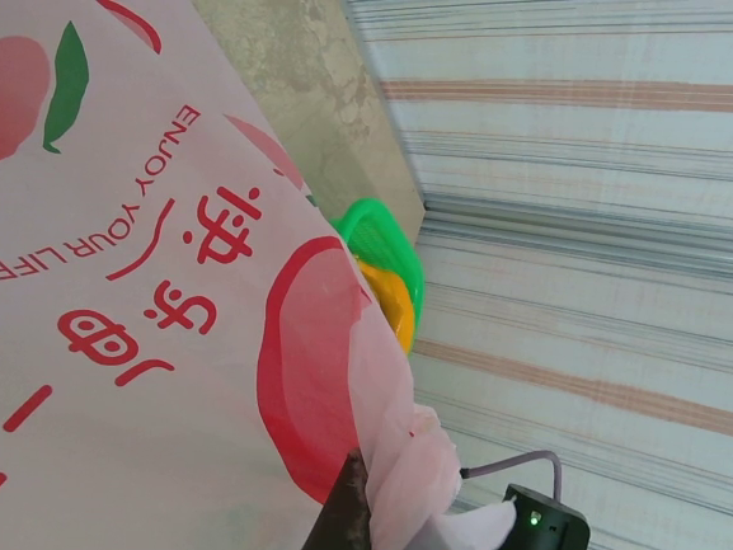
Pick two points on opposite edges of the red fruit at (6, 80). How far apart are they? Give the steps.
Physical size ≈ 5.0 cm
Edge pixels: (6, 37), (6, 156)
Apparent size = 156 − 37 = 119 px
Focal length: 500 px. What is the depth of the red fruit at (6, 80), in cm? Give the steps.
Distance = focal length × physical size ÷ apparent size = 500 × 5.0 ÷ 119 = 21.0 cm
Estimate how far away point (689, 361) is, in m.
0.730
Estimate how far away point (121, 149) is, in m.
0.209
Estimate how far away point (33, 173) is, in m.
0.200
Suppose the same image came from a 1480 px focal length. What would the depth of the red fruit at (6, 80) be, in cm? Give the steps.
Distance = focal length × physical size ÷ apparent size = 1480 × 5.0 ÷ 119 = 62.2 cm
